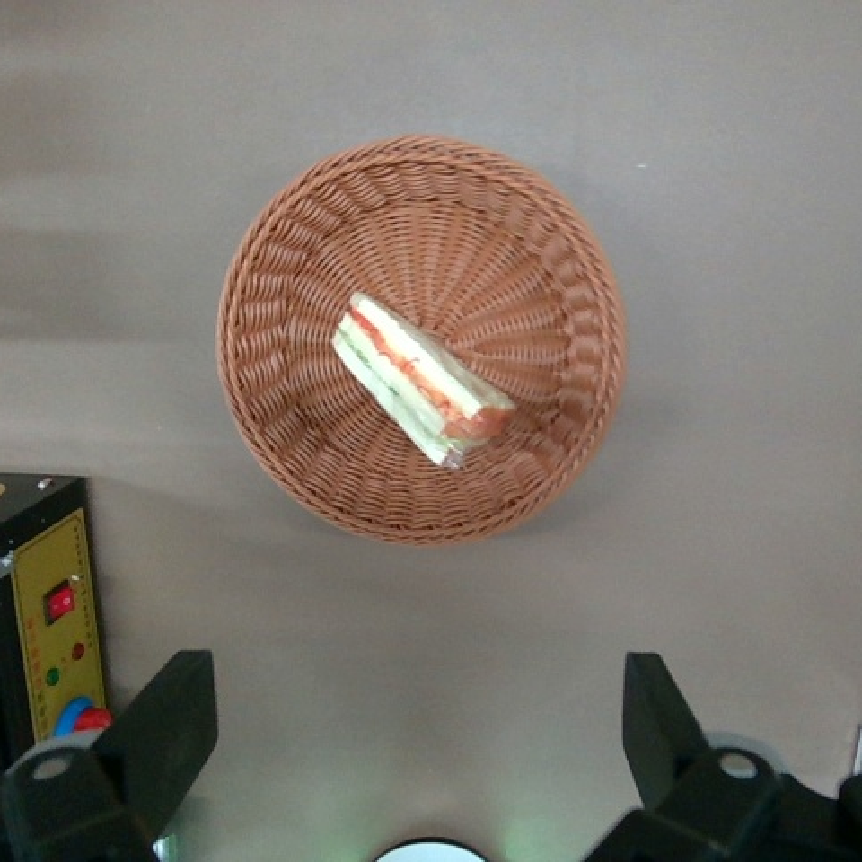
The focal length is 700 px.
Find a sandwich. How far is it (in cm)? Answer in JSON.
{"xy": [424, 378], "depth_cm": 45.9}
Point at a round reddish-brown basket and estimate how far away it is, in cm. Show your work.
Position in the image: (525, 270)
Edge pixels: (276, 196), (565, 485)
Size in the image = sqrt((565 - 276)**2 + (485 - 196)**2) = 409 px
Real size ~ 29.0 cm
Distance from the camera = focal length * real size / size in the image = 700 * 29.0 / 409 = 49.6 cm
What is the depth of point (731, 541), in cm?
59.6
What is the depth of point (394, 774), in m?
0.658
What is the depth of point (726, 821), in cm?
9.2
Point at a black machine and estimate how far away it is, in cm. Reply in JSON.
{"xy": [6, 575], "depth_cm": 47.8}
